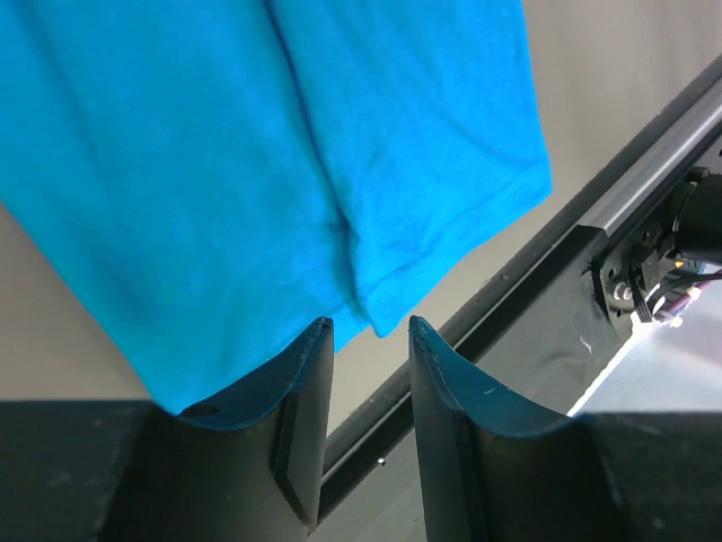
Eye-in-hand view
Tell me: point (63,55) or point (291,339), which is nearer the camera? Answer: point (63,55)
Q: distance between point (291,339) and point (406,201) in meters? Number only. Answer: 0.073
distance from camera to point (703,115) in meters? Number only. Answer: 0.319
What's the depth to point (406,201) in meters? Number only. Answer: 0.184
